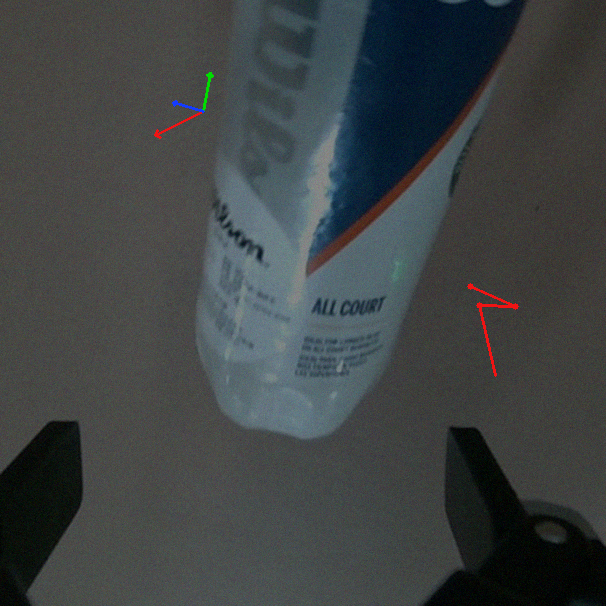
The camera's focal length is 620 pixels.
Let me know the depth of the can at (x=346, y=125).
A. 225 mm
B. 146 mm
B
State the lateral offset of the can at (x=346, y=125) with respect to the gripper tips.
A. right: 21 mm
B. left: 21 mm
A
